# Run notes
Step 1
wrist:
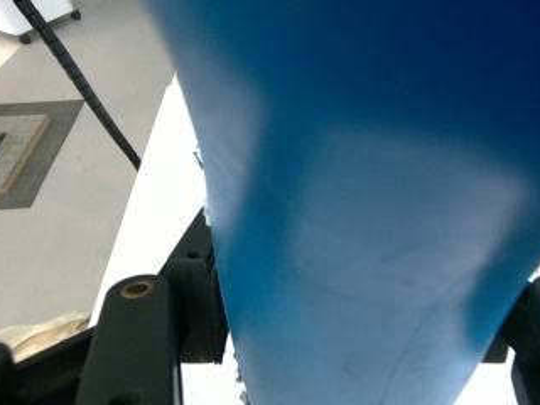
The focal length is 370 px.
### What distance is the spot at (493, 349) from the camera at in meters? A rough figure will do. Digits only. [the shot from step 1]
0.08

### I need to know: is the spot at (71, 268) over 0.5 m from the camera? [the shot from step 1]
yes

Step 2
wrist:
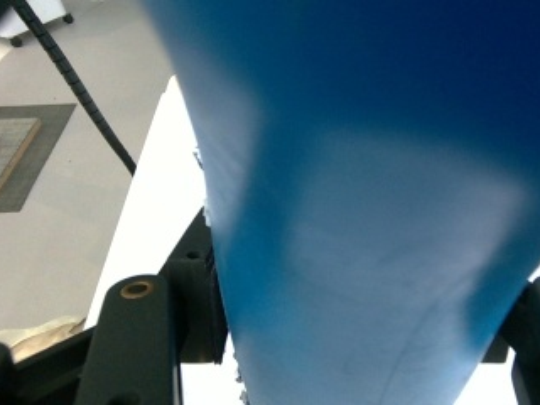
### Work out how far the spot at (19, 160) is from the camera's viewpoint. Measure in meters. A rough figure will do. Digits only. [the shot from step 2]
1.17

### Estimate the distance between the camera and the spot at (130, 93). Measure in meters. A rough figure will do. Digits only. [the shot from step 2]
1.30

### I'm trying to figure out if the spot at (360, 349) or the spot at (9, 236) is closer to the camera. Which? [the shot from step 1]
spot at (360, 349)

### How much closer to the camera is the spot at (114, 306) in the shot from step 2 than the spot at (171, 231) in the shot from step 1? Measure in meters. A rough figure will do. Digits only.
0.24

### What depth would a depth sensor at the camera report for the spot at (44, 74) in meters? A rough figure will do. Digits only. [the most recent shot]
1.48

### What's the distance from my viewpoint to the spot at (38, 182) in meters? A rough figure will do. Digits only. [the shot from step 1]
1.26

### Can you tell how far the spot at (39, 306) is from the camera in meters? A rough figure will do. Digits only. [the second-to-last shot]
0.98

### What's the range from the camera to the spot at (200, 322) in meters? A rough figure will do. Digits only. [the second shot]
0.08

